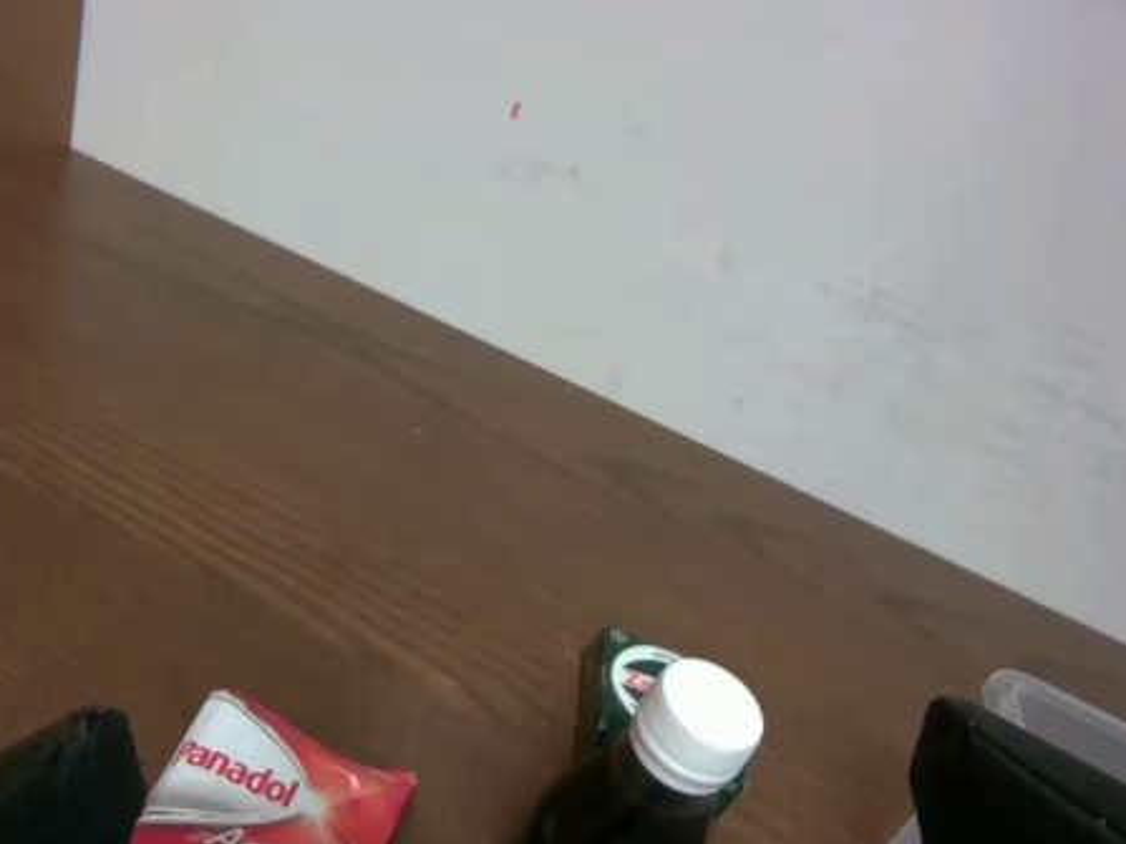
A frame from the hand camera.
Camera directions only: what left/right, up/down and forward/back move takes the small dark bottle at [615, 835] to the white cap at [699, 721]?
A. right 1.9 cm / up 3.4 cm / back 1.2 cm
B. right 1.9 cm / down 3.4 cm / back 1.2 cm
A. right 1.9 cm / up 3.4 cm / back 1.2 cm

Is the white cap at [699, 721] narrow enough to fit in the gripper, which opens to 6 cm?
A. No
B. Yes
B. Yes

